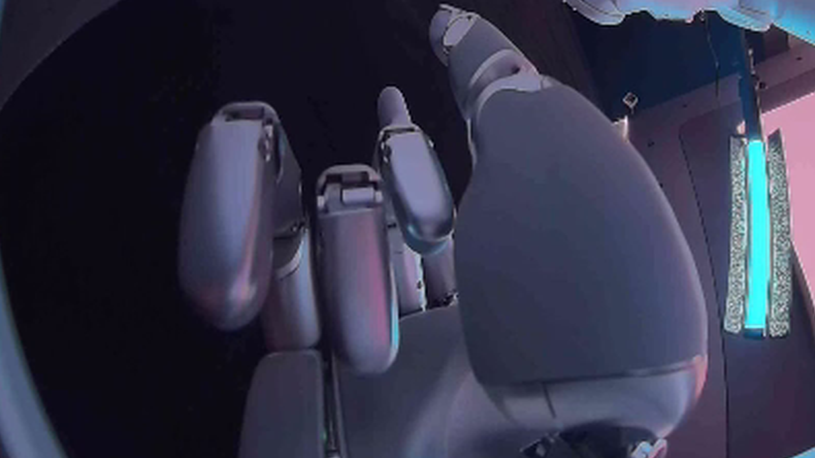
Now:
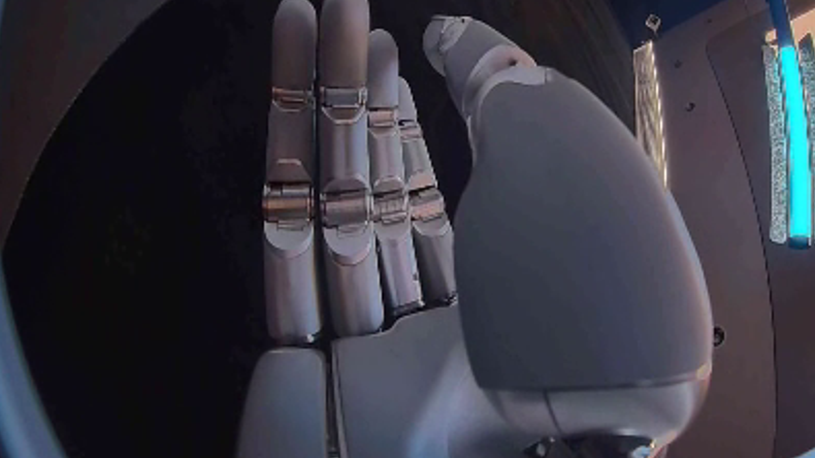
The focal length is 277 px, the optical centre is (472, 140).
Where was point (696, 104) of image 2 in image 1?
[664, 184]
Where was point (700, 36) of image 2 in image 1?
[674, 119]
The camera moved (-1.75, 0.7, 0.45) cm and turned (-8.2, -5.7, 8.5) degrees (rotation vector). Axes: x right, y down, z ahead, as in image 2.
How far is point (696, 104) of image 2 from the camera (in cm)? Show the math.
In image 1: (664, 184)
Lens distortion: too large to triangulate
Depth ≈ 195.9 cm
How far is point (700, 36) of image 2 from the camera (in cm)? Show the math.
In image 1: (674, 119)
Lens distortion: too large to triangulate
Depth ≈ 225.0 cm
